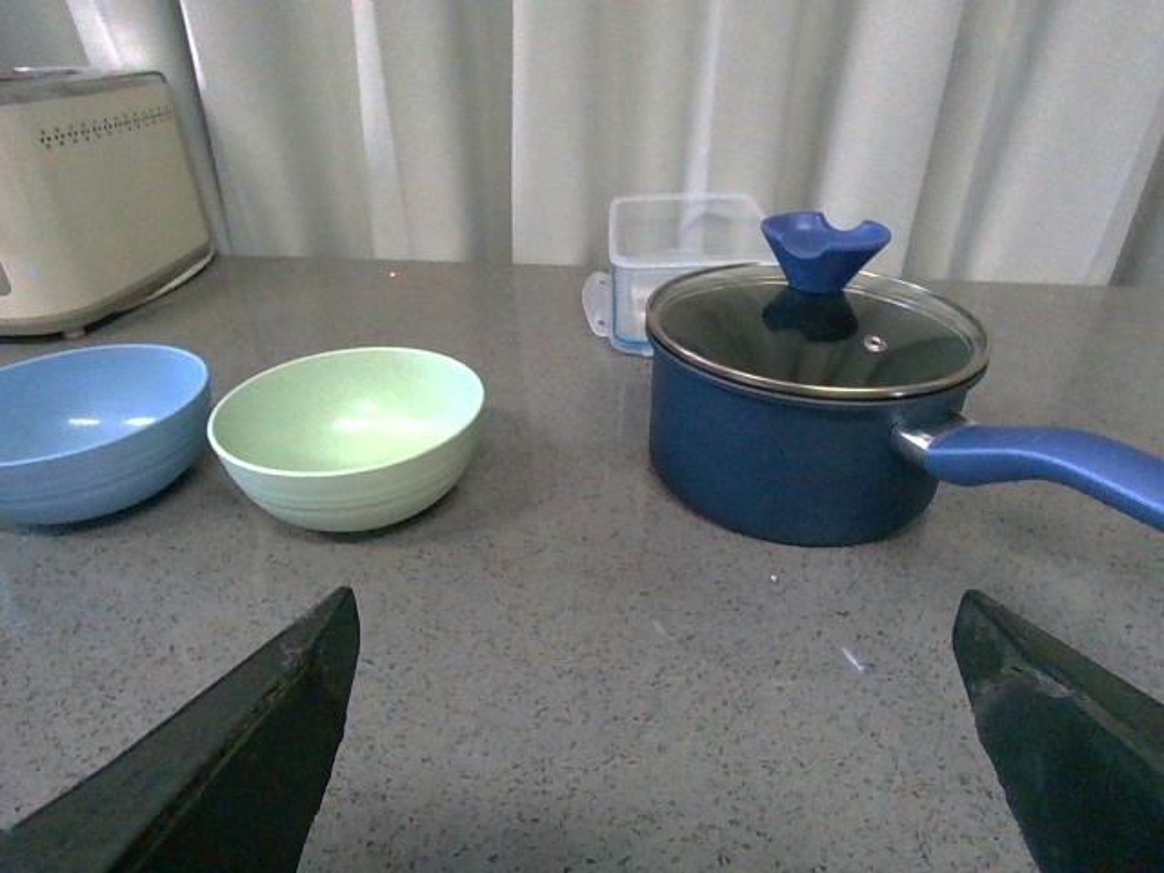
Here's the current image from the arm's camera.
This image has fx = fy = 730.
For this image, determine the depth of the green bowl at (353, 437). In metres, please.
0.417 m
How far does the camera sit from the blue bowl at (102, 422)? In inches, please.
16.4 in
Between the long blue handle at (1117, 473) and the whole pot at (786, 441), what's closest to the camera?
The long blue handle
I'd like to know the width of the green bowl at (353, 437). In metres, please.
0.124 m
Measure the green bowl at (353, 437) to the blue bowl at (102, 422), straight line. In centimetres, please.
14.7 cm
